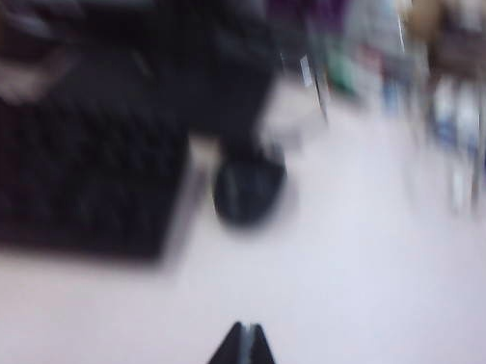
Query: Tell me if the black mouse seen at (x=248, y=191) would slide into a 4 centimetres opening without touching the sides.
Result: No.
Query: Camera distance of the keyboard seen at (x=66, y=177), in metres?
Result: About 0.315 metres.
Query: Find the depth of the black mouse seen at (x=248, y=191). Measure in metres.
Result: The depth is 0.355 metres.
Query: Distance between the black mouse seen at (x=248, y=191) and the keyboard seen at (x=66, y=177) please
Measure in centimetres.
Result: ~13.3 centimetres
